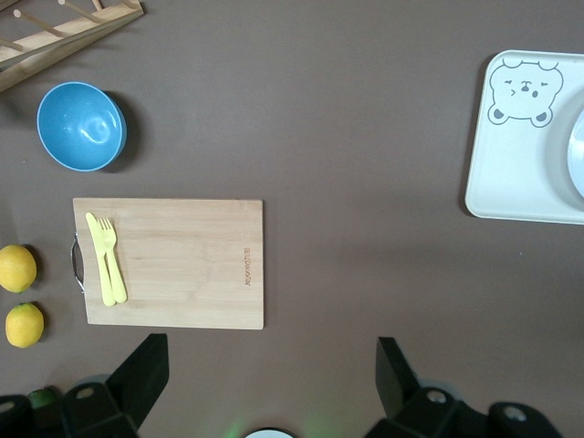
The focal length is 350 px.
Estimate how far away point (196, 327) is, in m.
0.648
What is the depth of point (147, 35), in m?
0.561
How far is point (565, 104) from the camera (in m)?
0.565
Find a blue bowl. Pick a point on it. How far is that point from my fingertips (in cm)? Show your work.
Where the fingertips would meet: at (272, 356), depth ≈ 16.4 cm
Blue bowl: at (79, 122), depth ≈ 57.0 cm
Ahead = object depth - fingertip depth = 57.0 - 16.4 = 40.6 cm
Right of the fingertips ≈ -33.9 cm
Down from the fingertips ≈ -22.5 cm
Distance = sqrt(ahead^2 + right^2 + down^2) = sqrt(40.6^2 + (-33.9)^2 + (-22.5)^2) = 57.5 cm
